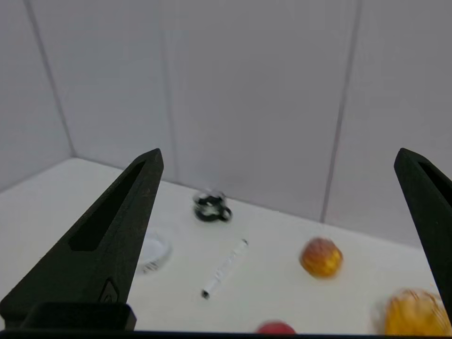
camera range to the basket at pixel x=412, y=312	460 mm.
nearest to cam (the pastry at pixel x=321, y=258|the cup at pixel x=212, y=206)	The pastry.
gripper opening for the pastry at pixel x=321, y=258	76 mm.
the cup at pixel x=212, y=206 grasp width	78 mm.
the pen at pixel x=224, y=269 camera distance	591 mm.
